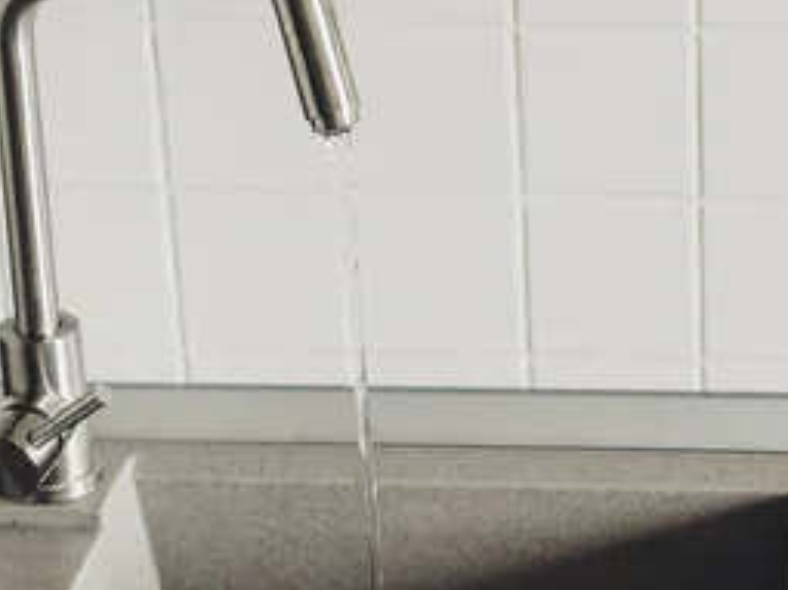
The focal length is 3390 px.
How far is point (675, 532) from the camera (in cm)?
182.5
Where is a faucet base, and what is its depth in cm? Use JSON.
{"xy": [32, 415], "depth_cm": 174.6}
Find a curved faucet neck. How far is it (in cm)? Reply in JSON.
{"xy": [23, 81], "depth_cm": 169.3}
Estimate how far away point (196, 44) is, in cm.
181.8
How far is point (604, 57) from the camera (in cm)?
180.6
